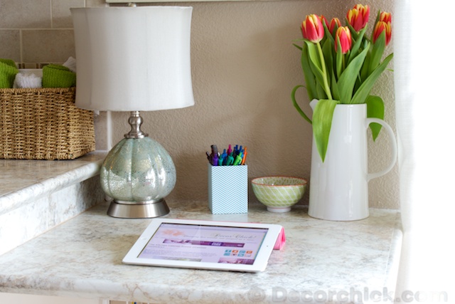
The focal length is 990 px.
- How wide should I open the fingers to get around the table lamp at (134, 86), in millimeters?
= 226
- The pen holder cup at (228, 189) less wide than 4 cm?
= No
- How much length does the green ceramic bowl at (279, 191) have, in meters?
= 0.11
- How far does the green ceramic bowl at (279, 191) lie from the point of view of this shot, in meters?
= 2.02
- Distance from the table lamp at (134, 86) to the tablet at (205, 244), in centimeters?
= 37
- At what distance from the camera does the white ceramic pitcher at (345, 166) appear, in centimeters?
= 195
